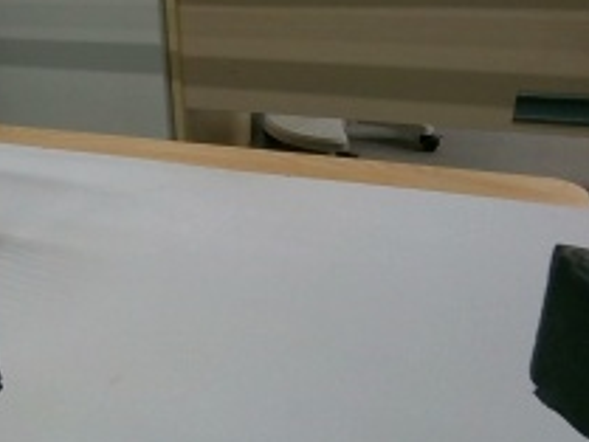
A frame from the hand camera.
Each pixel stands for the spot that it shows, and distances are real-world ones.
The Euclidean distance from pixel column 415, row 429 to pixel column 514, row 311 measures 9.5 centimetres.
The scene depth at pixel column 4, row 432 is 21.1 centimetres.
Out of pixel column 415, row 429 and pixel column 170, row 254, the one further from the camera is pixel column 170, row 254.
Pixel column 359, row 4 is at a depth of 135.7 centimetres.
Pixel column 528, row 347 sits 26.7 centimetres from the camera.
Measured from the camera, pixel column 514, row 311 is 29.2 centimetres away.
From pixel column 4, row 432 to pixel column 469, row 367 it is 18.1 centimetres.
